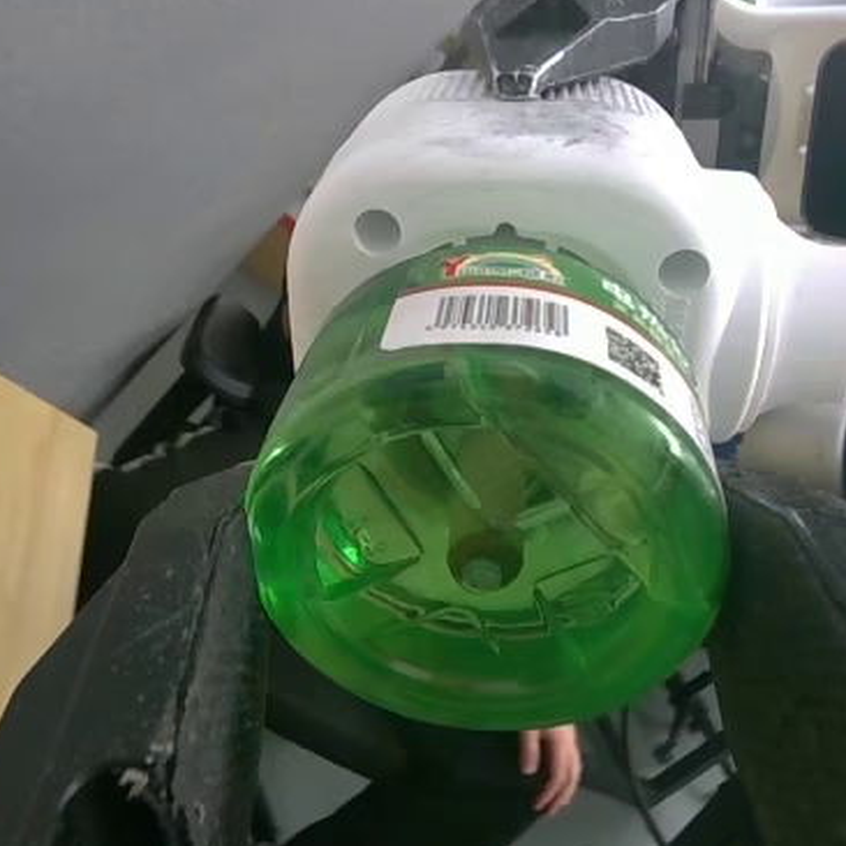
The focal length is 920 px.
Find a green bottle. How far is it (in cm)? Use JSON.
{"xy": [486, 507], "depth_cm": 8.2}
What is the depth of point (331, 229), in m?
0.114
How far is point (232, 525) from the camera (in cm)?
8.2
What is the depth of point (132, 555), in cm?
7.7
